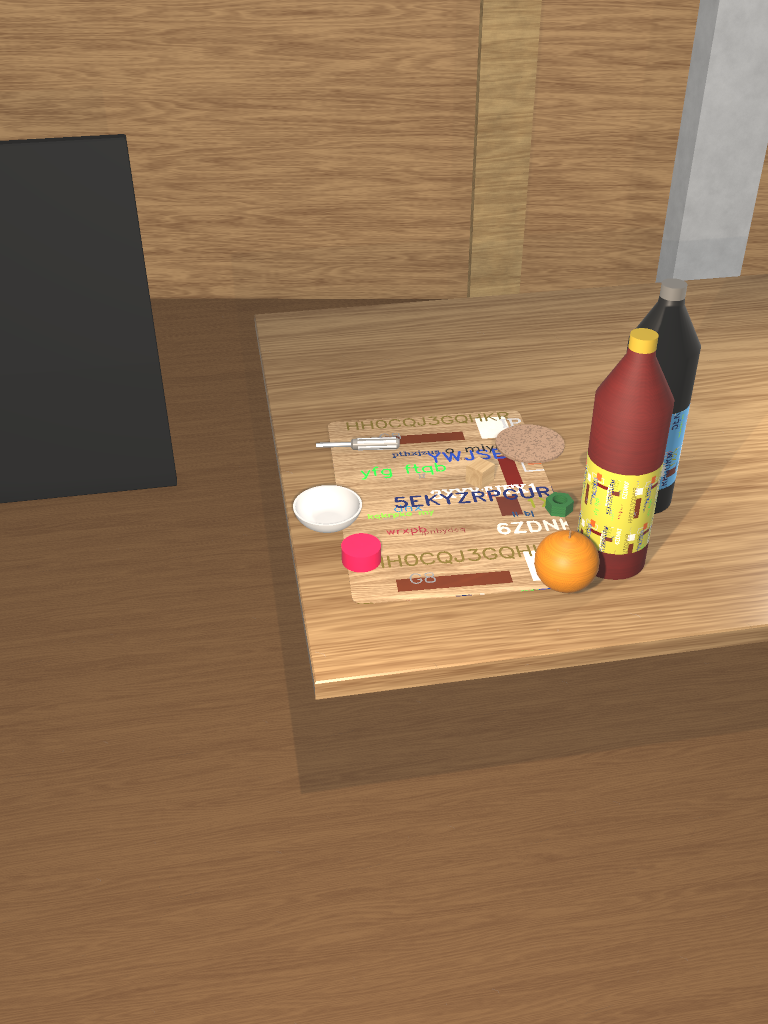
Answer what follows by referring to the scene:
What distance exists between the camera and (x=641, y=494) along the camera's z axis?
121.1 cm

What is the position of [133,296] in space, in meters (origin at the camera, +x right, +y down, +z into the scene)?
(-0.644, -0.554, 2.683)

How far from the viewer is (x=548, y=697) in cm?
236.0

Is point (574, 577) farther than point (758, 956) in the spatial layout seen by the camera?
No

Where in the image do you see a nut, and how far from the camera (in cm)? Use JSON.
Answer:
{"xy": [559, 504], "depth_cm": 138.3}

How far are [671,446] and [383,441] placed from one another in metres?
0.410

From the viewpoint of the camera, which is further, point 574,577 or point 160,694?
point 160,694

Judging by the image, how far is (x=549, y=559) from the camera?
48.34 inches

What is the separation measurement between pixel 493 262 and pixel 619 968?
248.8 centimetres

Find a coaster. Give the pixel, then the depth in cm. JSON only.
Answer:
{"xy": [529, 443], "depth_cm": 152.8}

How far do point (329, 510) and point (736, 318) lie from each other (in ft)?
3.005

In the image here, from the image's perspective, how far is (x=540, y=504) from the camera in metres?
1.412

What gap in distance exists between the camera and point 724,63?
2.787 metres

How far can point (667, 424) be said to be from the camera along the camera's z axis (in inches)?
46.09

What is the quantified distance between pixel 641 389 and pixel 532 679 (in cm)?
136.8

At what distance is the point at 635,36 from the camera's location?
3497 mm

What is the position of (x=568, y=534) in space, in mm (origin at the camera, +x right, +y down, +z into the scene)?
(220, 27, 1242)

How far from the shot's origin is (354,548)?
1.299 meters

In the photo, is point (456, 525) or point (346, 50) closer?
point (456, 525)
